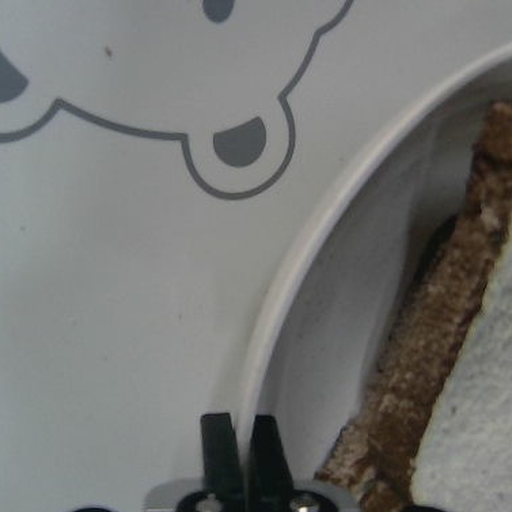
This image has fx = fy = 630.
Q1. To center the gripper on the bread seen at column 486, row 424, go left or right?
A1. right

